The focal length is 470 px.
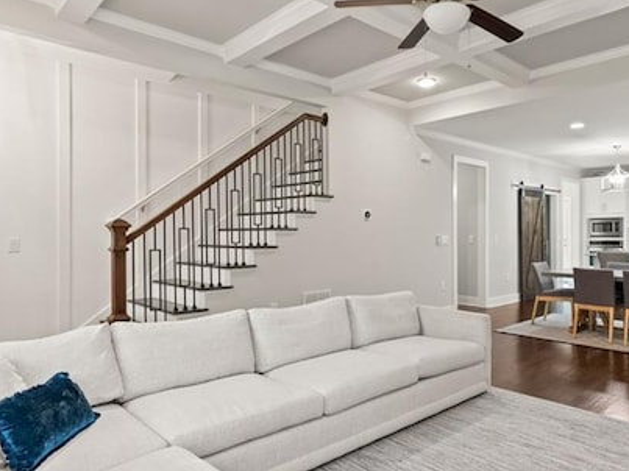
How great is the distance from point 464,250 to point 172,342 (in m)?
6.64

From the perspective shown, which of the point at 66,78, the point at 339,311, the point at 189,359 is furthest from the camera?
the point at 66,78

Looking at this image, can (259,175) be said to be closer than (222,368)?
No

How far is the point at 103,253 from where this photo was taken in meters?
4.60

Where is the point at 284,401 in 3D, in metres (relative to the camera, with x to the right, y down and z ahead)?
(-0.14, 0.83, 2.36)

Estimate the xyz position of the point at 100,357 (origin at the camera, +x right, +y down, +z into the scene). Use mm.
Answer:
(-1029, 604, 2434)

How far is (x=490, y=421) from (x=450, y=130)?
4830 mm

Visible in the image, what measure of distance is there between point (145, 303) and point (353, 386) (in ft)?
8.18

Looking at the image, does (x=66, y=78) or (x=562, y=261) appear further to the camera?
(x=562, y=261)

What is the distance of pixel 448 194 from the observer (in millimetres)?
7248

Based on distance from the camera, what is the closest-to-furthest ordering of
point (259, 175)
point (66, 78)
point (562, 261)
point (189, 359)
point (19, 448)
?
point (19, 448)
point (189, 359)
point (66, 78)
point (259, 175)
point (562, 261)

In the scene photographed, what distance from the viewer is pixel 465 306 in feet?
25.9

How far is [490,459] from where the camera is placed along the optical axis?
2.47 metres

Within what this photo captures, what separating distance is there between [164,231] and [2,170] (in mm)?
1280

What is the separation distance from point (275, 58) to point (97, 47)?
1.62 metres

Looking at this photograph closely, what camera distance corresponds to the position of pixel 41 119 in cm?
431

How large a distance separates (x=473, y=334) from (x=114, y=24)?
386 cm

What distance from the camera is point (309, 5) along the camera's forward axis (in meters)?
3.72

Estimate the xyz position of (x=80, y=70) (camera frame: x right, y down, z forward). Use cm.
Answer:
(-202, -143, 449)

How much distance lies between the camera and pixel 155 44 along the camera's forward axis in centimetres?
448

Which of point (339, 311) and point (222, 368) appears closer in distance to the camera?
point (222, 368)

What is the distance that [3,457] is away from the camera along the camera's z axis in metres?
1.82

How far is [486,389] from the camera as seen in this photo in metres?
3.50
